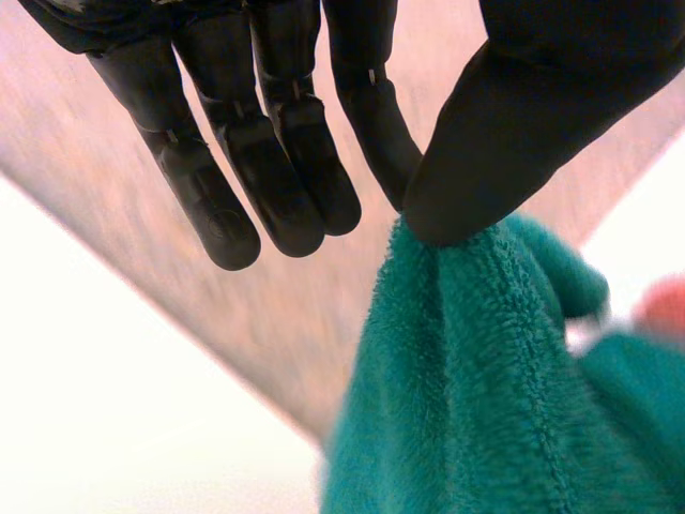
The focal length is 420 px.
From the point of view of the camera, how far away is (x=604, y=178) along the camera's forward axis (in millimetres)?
496

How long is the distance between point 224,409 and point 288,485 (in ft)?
0.343

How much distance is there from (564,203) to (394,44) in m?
0.274

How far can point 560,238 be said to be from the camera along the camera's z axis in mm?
498

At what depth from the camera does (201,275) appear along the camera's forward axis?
0.493m

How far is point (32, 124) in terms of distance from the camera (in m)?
0.483

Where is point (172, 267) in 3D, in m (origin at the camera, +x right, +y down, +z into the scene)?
(-0.200, 0.008, 0.492)

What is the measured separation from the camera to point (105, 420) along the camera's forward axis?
454 millimetres

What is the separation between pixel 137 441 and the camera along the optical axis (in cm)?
45.0

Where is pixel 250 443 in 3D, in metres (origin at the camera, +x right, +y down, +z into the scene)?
(-0.098, 0.195, 0.445)

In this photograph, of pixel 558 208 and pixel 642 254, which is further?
pixel 558 208

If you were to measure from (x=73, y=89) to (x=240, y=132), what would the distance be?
1.582 ft

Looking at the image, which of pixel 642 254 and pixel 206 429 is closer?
pixel 642 254

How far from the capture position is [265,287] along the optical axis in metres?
0.495

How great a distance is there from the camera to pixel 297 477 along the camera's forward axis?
433 millimetres

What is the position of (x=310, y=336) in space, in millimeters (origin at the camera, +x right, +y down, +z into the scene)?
(-39, 90, 498)

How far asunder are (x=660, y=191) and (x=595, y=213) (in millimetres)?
68

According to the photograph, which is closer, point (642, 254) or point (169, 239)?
point (642, 254)

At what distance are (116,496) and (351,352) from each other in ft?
0.975

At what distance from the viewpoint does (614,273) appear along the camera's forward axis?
40.8 centimetres

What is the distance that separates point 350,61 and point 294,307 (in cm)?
37.9
